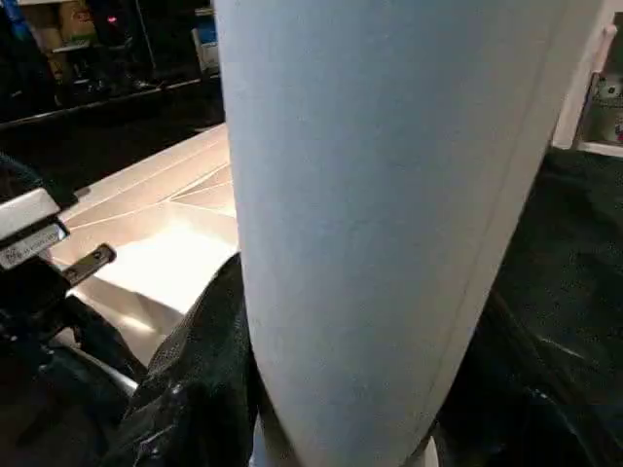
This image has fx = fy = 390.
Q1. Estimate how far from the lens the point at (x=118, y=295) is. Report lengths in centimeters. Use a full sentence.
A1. The estimated depth of the point at (x=118, y=295) from the camera is 29.2 cm.

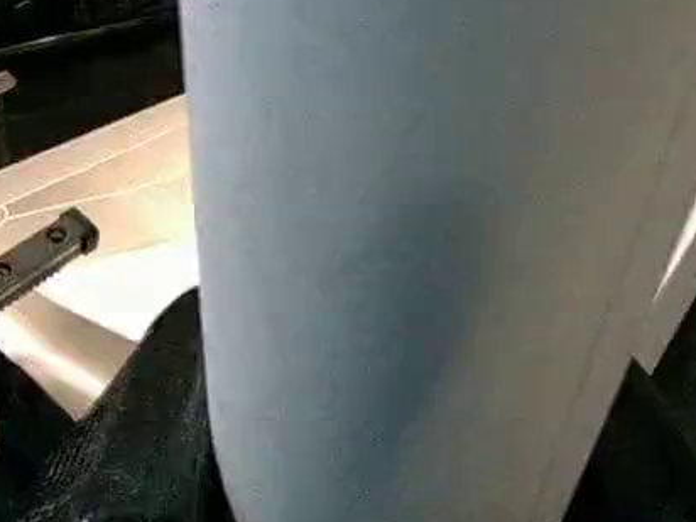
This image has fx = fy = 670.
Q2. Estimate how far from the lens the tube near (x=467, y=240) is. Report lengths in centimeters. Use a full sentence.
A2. The estimated depth of the tube near (x=467, y=240) from the camera is 5.0 cm.

